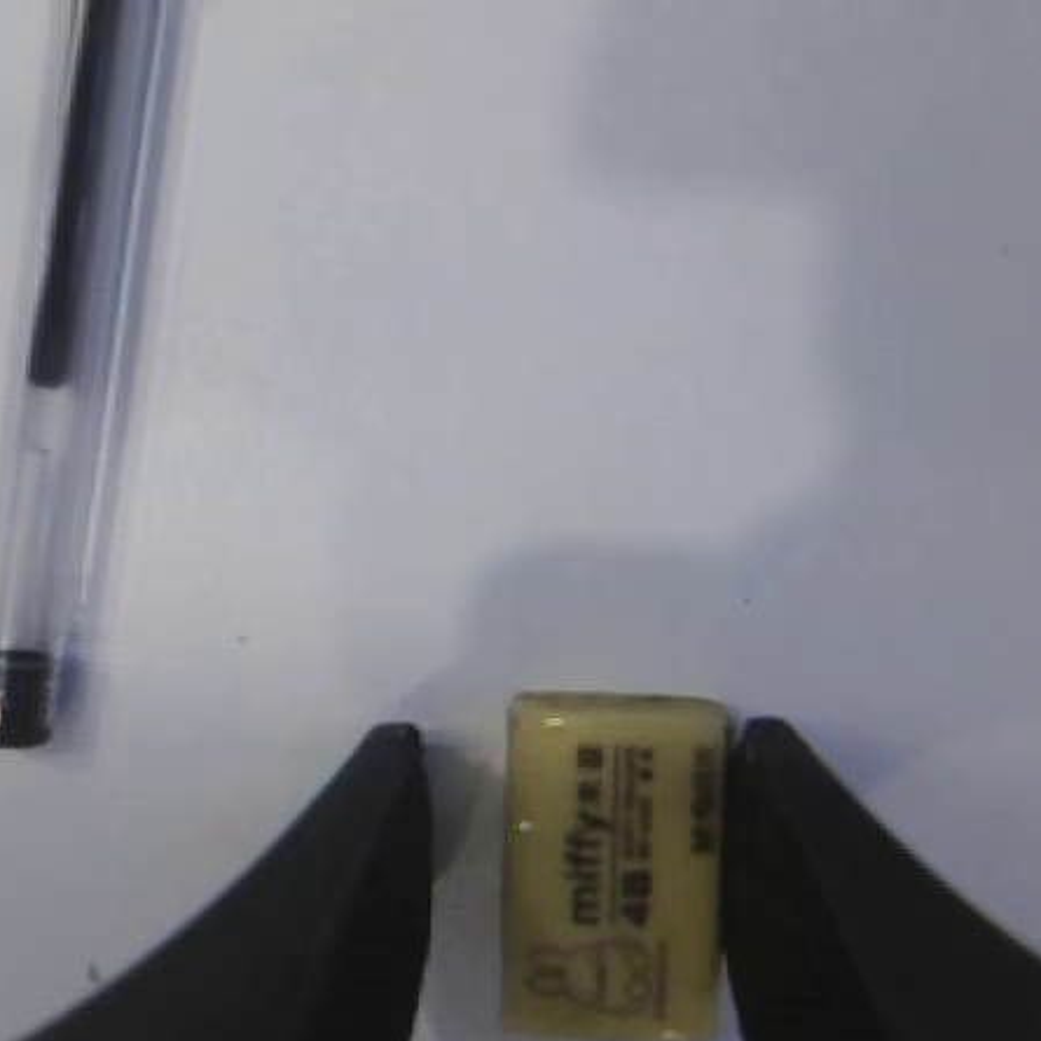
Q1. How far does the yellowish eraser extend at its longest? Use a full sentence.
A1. The real-world length of the yellowish eraser comes to approximately 34 millimetres.

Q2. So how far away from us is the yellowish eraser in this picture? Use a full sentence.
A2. The distance between the lens and the yellowish eraser is 113 millimetres.

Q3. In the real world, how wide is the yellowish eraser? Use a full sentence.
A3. The yellowish eraser has a width of 21 millimetres.

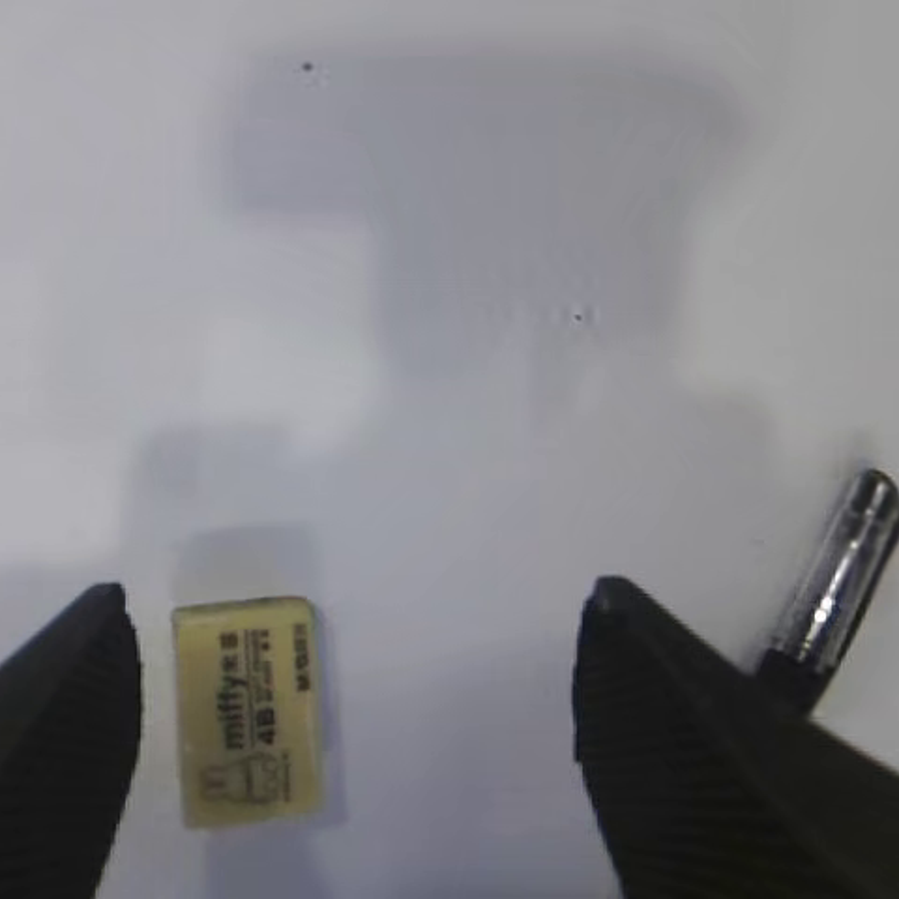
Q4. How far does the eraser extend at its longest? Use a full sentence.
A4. The real-world length of the eraser comes to approximately 34 millimetres.

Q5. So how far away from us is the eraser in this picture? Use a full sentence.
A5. The distance between the lens and the eraser is 143 millimetres.

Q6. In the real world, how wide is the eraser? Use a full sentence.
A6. The eraser has a width of 22 millimetres.

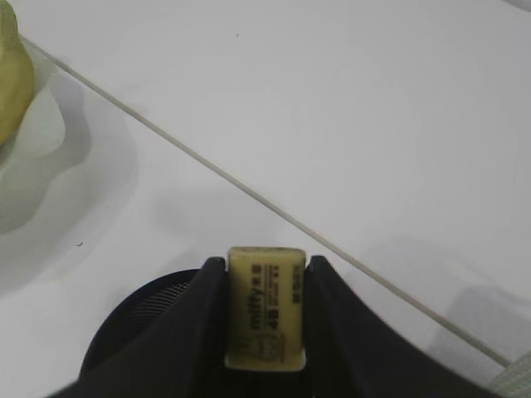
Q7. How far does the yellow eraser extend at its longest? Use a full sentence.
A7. The real-world length of the yellow eraser comes to approximately 33 millimetres.

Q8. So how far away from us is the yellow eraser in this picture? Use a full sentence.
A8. The distance between the lens and the yellow eraser is 110 millimetres.

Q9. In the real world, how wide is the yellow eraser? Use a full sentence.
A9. The yellow eraser has a width of 20 millimetres.

